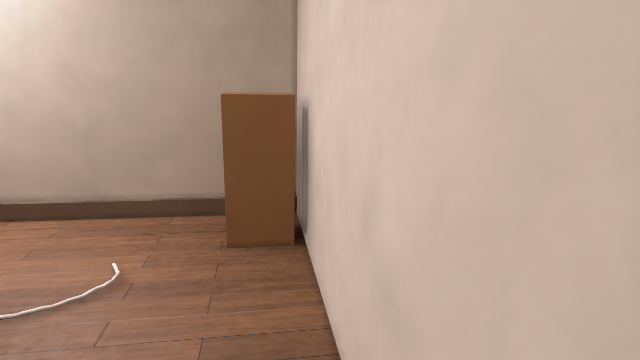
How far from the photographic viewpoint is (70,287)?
1.753m

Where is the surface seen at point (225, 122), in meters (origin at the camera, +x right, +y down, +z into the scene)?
(-0.490, -0.298, 2.019)

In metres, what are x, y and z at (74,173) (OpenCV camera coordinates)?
(-1.602, -0.042, 2.542)

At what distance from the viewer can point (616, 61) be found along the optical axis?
11.47 inches

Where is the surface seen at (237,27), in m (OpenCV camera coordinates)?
(-0.525, -0.970, 2.477)

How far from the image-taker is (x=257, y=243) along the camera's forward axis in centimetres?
221.0

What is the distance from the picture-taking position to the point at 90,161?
2539mm

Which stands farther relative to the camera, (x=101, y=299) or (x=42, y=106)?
(x=42, y=106)

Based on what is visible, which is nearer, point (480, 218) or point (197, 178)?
point (480, 218)

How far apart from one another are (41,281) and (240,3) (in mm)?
1878

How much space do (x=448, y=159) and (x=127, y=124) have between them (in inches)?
96.53

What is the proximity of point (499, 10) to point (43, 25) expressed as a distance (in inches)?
107.44

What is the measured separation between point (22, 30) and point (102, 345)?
6.545 feet

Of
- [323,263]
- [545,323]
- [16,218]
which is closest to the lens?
[545,323]

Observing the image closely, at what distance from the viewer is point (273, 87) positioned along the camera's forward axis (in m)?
2.603

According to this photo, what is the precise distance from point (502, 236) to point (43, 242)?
8.323ft

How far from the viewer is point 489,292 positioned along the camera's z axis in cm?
45.9

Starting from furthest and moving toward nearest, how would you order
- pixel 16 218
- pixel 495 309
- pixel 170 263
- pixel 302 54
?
pixel 16 218
pixel 302 54
pixel 170 263
pixel 495 309

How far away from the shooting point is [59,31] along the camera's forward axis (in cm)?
233.1

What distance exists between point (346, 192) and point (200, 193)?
1.758 meters

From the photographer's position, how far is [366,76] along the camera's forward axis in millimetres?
956

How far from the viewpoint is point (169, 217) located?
265.7cm

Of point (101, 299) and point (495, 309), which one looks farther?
point (101, 299)
